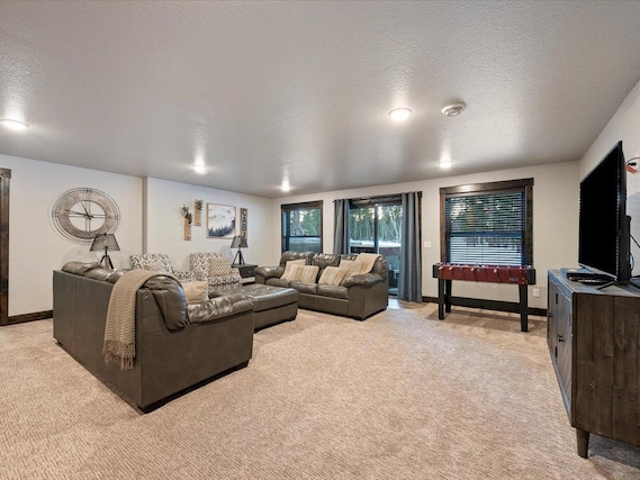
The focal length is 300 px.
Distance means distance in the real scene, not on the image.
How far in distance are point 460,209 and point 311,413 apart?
474cm

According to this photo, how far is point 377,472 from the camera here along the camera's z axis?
1.59m

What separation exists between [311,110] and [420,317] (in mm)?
3594

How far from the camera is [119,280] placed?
88.9 inches

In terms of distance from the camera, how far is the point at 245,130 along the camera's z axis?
3217 mm

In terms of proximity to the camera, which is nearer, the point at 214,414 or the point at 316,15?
the point at 316,15

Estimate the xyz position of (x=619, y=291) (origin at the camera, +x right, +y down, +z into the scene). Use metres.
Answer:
(1.68, 0.29, 1.72)

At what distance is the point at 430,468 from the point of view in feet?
5.35

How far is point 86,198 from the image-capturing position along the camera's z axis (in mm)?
4899

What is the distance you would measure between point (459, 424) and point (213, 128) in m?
3.39

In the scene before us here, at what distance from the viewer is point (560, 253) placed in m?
4.74

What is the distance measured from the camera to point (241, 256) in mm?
7222

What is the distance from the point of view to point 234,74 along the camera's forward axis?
6.97ft

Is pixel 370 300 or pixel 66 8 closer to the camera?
pixel 66 8

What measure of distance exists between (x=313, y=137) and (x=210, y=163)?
6.50ft

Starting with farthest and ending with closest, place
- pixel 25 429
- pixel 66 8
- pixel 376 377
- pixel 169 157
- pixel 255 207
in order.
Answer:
pixel 255 207
pixel 169 157
pixel 376 377
pixel 25 429
pixel 66 8

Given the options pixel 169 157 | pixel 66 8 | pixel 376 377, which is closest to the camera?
pixel 66 8

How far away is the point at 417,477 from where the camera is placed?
156cm

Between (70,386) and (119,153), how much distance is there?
2.99 meters

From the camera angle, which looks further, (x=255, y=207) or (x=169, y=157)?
(x=255, y=207)

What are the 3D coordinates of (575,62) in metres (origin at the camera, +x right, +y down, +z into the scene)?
(1.69, -1.18, 2.03)

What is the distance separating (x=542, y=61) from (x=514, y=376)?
8.30 feet

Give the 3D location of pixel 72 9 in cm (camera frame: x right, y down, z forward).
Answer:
(-128, -119, 150)
